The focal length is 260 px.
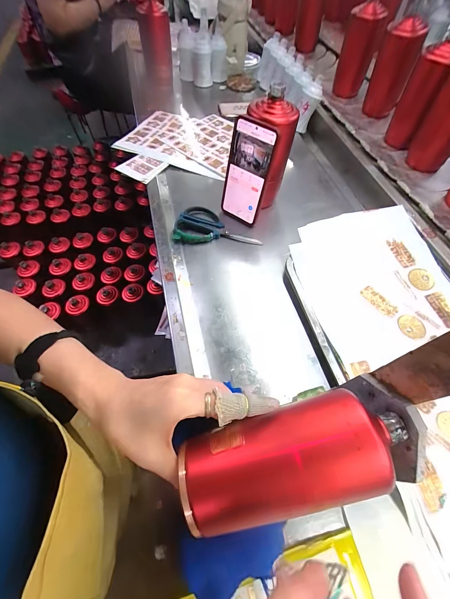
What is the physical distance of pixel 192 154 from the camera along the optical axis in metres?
0.634

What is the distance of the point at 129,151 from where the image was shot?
0.640 meters

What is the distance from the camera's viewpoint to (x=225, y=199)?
51.3 centimetres

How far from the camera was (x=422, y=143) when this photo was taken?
57.8cm

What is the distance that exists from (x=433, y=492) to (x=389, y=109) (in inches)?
34.93

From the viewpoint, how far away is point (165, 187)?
584 mm

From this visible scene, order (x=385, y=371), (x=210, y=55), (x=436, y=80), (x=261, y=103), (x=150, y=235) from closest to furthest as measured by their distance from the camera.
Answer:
(x=385, y=371)
(x=261, y=103)
(x=436, y=80)
(x=210, y=55)
(x=150, y=235)

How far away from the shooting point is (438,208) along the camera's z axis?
0.523 meters

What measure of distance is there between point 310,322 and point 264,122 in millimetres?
318

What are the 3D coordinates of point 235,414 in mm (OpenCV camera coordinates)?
(9, 98, 224)

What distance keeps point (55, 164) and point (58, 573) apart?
1.539 metres

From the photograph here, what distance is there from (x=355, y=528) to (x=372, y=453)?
143 millimetres

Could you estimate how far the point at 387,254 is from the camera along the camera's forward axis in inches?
18.24

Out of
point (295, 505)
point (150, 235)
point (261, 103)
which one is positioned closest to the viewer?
point (295, 505)

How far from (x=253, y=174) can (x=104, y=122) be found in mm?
1380

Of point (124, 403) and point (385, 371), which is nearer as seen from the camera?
point (124, 403)

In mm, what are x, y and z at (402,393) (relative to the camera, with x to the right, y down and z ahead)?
(163, 86, 241)

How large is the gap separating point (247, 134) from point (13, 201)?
47.81 inches

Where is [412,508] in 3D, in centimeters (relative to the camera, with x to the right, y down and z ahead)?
(20.6, 23.0, 29.0)

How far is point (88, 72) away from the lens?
102.9 centimetres

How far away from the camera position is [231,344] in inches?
15.42

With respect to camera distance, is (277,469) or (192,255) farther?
(192,255)

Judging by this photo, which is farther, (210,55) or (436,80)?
(210,55)
